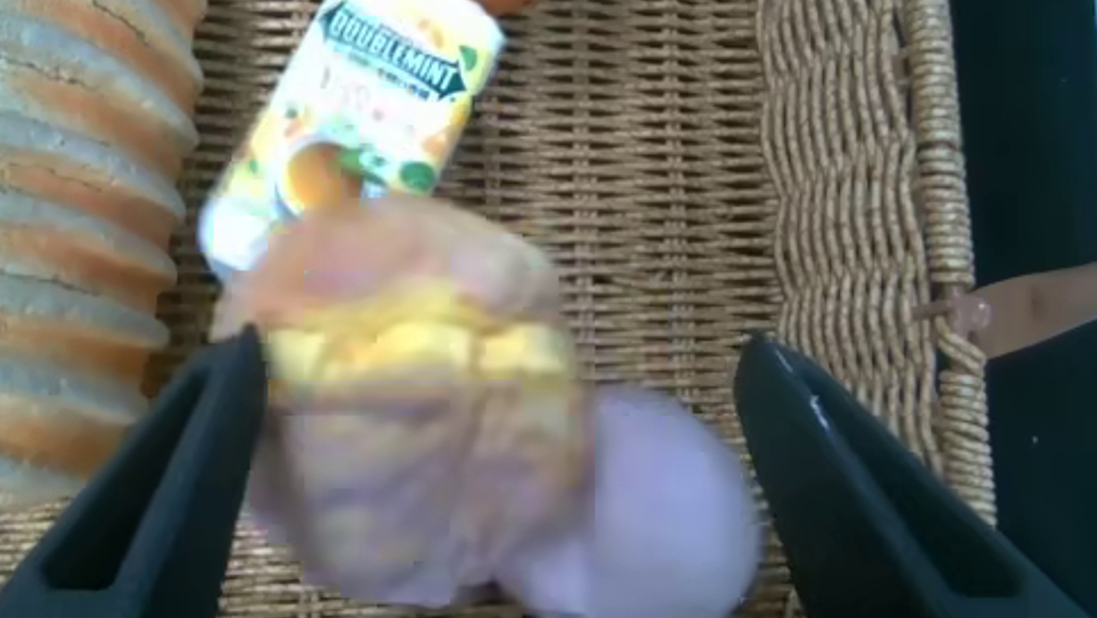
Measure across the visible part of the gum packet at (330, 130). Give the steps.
Real size ≈ 4.1 cm
Endpoints: (270, 96), (429, 187)
Size in pixels = √((429 - 270)² + (187 - 96)²) = 183 px
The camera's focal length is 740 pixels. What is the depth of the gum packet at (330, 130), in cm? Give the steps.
Distance from the camera = focal length · real size / size in pixels = 740 · 4.1 / 183 = 16.6 cm
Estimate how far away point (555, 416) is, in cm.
12.7
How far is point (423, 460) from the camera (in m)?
0.123
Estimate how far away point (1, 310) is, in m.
0.136
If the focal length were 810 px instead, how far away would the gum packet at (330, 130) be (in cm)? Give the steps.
Distance from the camera = focal length · real size / size in pixels = 810 · 4.1 / 183 = 18.1 cm
